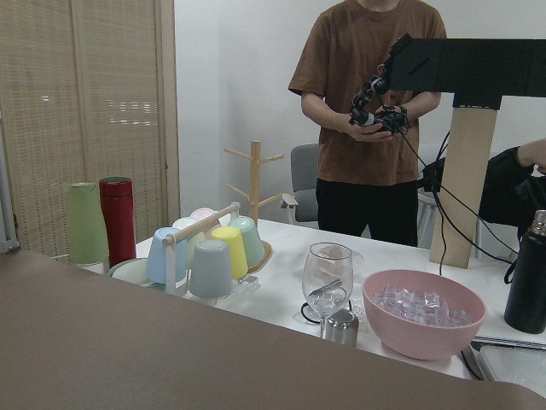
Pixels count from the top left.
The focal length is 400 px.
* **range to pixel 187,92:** 2644 mm
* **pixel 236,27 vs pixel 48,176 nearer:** pixel 48,176
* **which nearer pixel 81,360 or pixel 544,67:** pixel 81,360
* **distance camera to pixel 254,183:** 1021 mm
